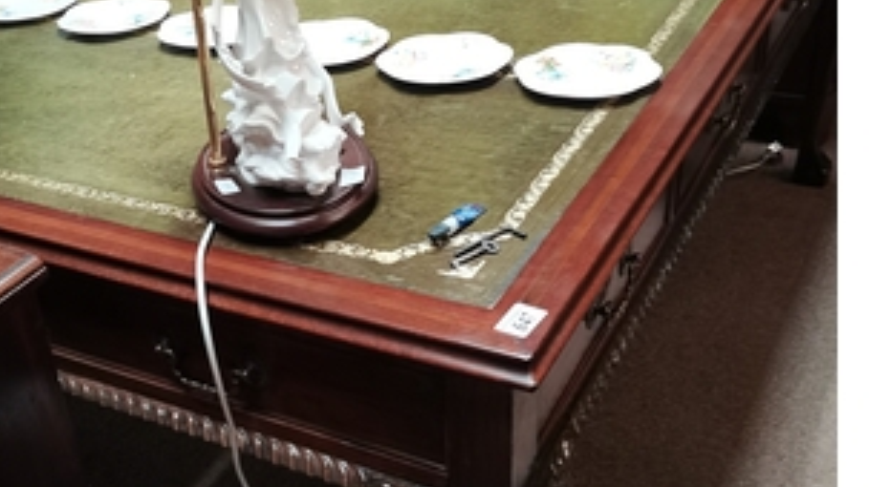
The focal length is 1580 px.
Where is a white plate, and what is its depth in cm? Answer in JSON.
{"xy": [589, 70], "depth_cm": 158.0}
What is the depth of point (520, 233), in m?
1.376
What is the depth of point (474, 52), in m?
1.645
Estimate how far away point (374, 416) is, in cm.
139.4
